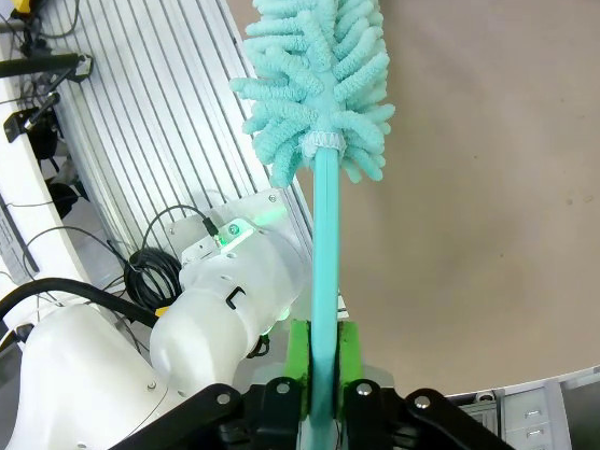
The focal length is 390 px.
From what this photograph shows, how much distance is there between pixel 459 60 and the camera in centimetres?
30.1

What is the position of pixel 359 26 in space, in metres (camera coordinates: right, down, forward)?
(0.024, -0.080, 0.144)

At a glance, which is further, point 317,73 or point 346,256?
point 346,256

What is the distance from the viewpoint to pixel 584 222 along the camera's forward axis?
30.6 centimetres

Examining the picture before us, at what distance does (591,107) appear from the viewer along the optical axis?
26.5 centimetres

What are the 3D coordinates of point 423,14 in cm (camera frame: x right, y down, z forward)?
(10.8, -18.2, 29.6)

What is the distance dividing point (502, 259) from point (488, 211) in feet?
0.177

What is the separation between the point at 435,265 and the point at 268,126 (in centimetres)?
29.5

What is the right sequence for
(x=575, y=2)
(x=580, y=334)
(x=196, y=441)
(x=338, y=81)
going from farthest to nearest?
(x=580, y=334)
(x=575, y=2)
(x=338, y=81)
(x=196, y=441)

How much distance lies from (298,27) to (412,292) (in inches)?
12.98

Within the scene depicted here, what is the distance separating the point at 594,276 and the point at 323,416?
0.353m

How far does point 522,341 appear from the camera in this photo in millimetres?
379

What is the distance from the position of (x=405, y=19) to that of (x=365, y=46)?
8.19 inches

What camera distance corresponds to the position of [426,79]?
0.320 m

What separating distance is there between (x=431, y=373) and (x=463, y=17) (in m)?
0.391

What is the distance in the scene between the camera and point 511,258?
352 millimetres

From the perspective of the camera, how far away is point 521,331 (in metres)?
0.375

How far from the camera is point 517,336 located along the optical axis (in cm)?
38.0

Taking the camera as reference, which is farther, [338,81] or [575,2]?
[575,2]

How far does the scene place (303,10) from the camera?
146 millimetres

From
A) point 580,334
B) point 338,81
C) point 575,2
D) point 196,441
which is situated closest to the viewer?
point 196,441

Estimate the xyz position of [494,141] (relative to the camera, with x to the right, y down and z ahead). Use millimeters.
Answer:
(174, -75, 317)

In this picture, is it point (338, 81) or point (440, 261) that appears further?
point (440, 261)
